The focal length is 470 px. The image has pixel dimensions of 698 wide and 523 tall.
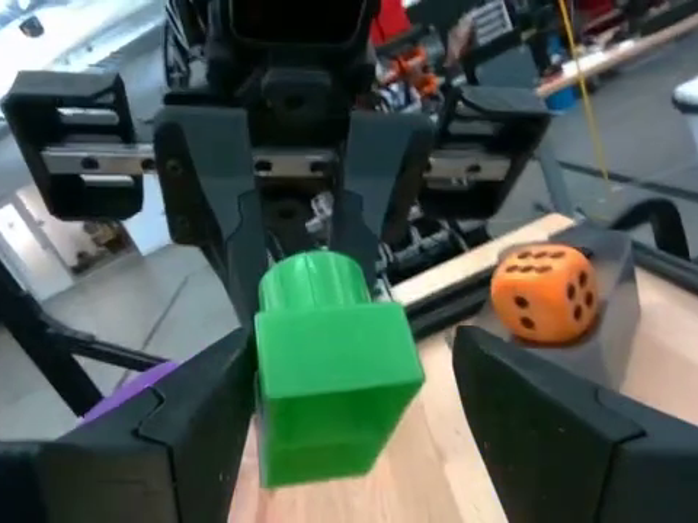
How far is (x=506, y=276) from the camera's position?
52.1 cm

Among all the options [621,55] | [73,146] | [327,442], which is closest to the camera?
[327,442]

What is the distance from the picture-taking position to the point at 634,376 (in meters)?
0.45

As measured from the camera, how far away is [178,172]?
148 mm

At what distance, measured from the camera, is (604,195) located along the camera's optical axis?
8.622 feet

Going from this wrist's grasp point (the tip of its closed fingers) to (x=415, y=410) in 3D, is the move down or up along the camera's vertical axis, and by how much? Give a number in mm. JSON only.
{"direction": "down", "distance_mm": 146}

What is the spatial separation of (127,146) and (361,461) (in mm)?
132

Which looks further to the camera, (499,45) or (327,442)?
(499,45)

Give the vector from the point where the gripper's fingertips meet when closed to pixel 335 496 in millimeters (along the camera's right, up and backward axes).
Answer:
(-15, -214, -353)

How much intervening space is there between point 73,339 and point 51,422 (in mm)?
2738

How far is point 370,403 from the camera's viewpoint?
9.4 centimetres

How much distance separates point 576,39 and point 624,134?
42.52 inches

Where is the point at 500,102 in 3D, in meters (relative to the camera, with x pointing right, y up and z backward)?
(0.055, 0.058, -0.177)

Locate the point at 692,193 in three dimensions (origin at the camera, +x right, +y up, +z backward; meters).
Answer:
(1.580, 0.313, -2.305)

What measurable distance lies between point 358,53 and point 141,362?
56.5cm

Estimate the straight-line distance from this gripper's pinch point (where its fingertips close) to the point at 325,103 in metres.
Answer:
0.09

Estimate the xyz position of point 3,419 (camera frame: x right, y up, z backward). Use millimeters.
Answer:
(-2404, -1098, -3025)

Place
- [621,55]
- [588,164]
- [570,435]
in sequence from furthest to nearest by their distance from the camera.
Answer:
[588,164] > [621,55] > [570,435]

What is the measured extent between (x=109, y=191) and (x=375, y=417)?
14.1 centimetres

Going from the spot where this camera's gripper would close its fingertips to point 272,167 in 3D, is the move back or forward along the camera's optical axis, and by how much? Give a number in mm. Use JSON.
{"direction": "forward", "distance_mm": 63}

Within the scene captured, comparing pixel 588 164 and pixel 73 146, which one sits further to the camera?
pixel 588 164

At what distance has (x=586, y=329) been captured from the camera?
1.655 ft

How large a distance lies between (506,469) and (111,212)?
0.543 feet

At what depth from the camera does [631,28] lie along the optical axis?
2219mm

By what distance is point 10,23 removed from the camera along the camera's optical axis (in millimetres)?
3571

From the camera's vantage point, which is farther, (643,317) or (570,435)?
(643,317)

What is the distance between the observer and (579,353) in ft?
1.28
